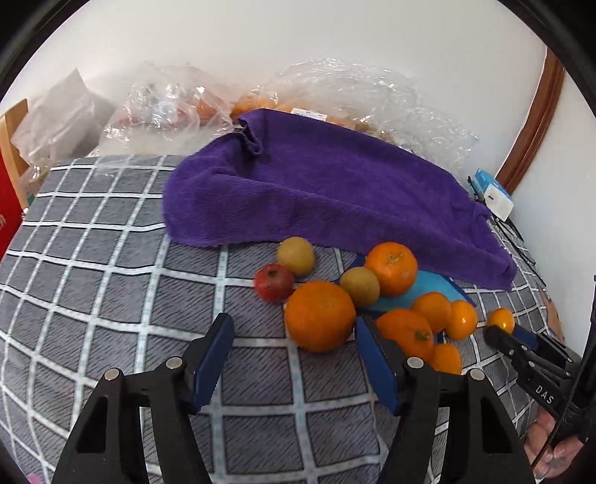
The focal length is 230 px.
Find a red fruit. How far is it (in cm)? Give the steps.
Location: (274, 279)
Endpoints: (254, 283), (293, 283)
Size in the image = 293 - 254 = 39 px
True size ≈ 2.2 cm
Distance from the camera = focal length * true size / size in the image = 230 * 2.2 / 39 = 13.0 cm
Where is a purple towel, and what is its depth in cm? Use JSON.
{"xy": [288, 175], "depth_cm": 21.9}
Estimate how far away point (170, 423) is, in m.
0.044
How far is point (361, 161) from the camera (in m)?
0.294
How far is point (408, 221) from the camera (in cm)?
16.1
